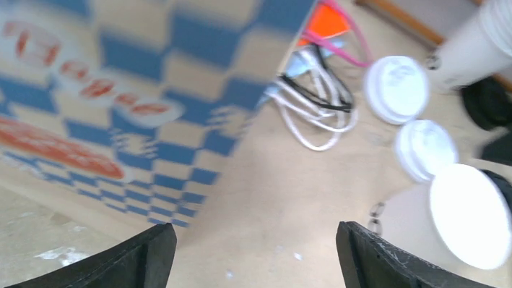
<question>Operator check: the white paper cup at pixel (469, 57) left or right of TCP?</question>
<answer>Right</answer>
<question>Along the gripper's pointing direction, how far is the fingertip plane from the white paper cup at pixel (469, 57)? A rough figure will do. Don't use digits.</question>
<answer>Eleven inches</answer>
